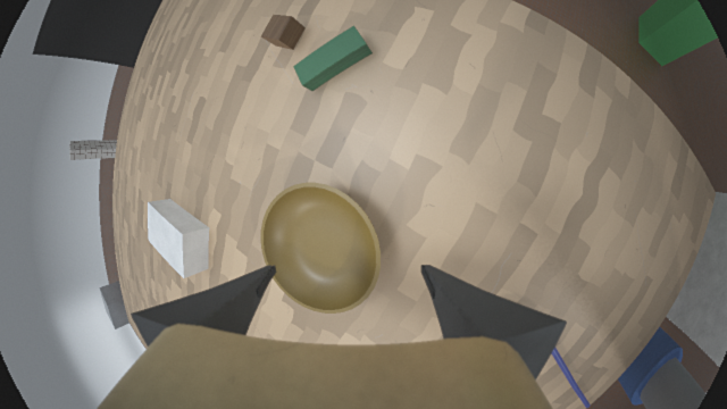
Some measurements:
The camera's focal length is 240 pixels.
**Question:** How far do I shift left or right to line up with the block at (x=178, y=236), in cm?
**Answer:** 18.8 centimeters left

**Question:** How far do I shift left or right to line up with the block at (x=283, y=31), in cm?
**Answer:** 5.7 centimeters left

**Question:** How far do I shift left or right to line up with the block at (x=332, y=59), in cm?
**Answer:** 1.4 centimeters left

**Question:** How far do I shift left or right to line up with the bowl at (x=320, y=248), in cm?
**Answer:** 2.5 centimeters left

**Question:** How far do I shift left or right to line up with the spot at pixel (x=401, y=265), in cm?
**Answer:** 3.6 centimeters right

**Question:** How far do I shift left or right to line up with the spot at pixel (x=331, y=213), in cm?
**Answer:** 1.6 centimeters left

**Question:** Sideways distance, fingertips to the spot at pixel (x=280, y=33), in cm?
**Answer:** 5.9 centimeters left

